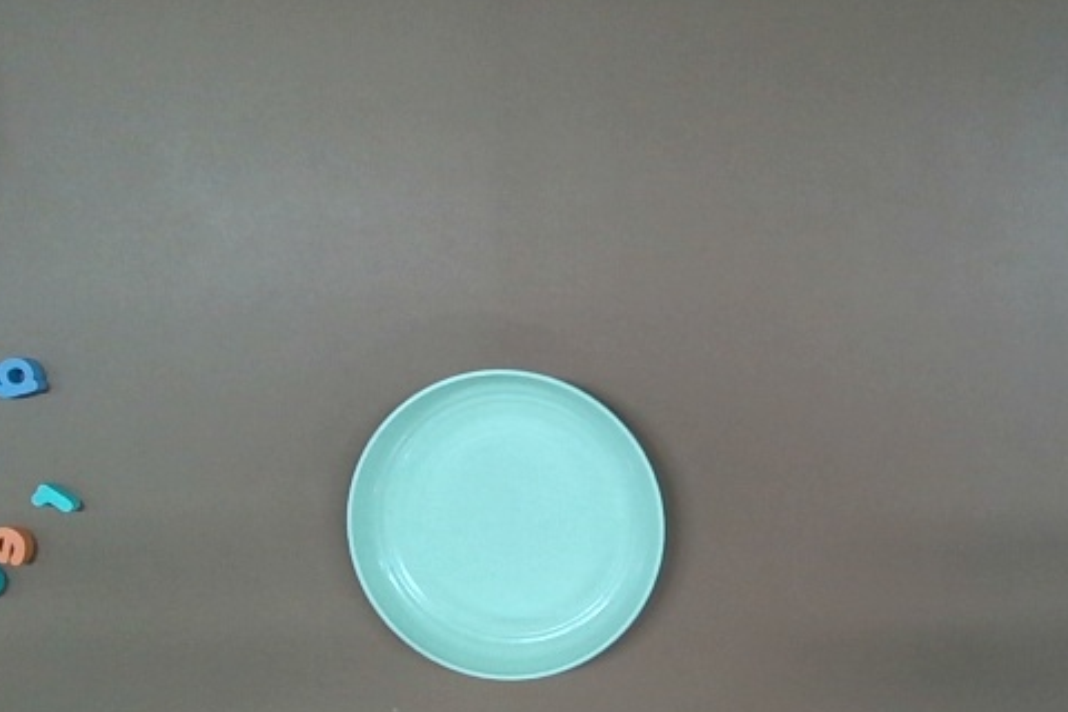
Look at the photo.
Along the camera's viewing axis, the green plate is 556 millimetres out.
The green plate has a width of 198 millimetres.
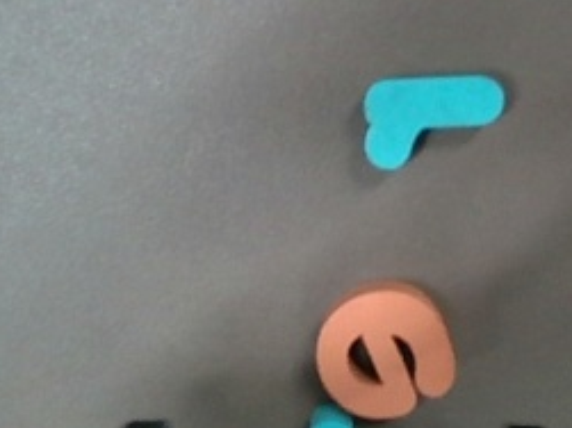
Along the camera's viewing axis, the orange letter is 166 millimetres out.
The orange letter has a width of 25 millimetres.
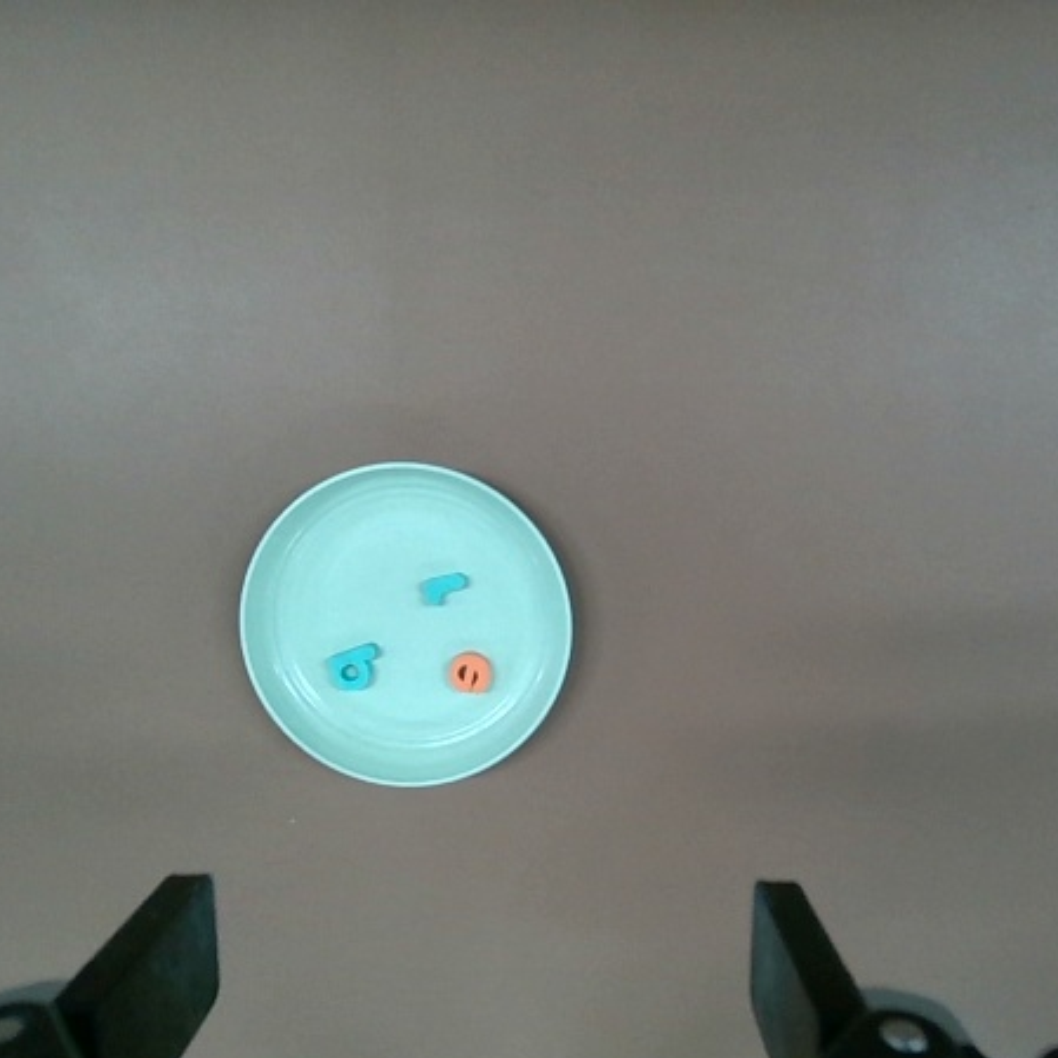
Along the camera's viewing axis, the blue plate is 561 millimetres out.
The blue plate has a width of 199 millimetres.
